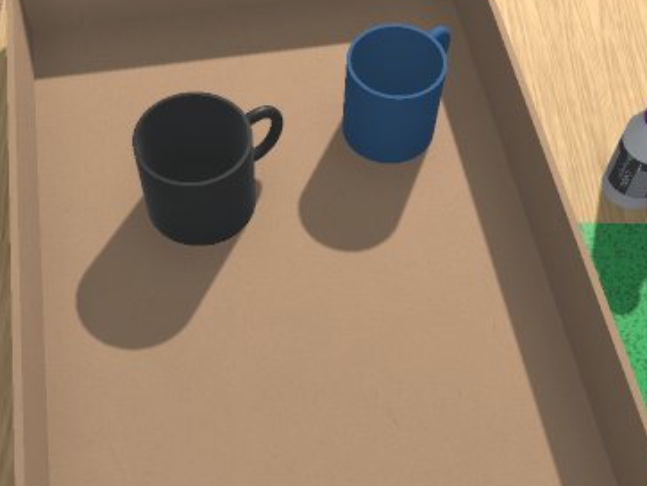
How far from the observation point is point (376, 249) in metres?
0.750

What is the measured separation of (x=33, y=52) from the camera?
85.4 cm

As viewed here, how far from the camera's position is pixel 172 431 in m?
0.660

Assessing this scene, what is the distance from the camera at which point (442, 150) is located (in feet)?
2.645

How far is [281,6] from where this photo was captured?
895 mm

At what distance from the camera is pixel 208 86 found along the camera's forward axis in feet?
2.752

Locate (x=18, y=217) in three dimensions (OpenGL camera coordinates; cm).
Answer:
(-21.8, 1.8, -67.3)

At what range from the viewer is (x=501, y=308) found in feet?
2.375

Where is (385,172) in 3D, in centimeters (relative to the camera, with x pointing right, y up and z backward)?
(5.1, 5.8, -79.2)

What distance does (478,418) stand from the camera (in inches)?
26.48

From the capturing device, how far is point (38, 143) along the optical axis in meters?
0.799
